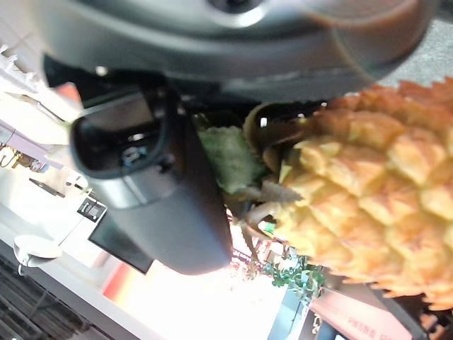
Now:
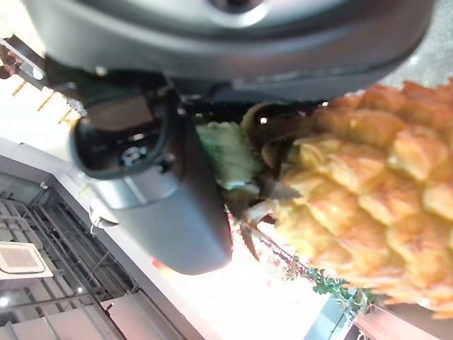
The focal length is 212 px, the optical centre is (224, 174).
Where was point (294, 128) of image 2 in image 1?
moved
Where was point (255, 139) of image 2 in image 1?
moved
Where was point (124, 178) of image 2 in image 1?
moved
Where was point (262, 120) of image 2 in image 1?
moved
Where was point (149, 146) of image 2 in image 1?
on the gripper
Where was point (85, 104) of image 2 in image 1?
on the gripper
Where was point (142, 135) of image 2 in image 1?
on the gripper
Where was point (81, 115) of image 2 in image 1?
on the gripper
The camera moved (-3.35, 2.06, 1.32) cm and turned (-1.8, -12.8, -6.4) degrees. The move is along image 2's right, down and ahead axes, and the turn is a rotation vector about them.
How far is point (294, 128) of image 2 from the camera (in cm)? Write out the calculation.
Match in image 1: it moved, so can't triangulate
Depth ≈ 8.9 cm
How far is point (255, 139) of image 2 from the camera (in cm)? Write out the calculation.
Match in image 1: it moved, so can't triangulate
Depth ≈ 8.8 cm
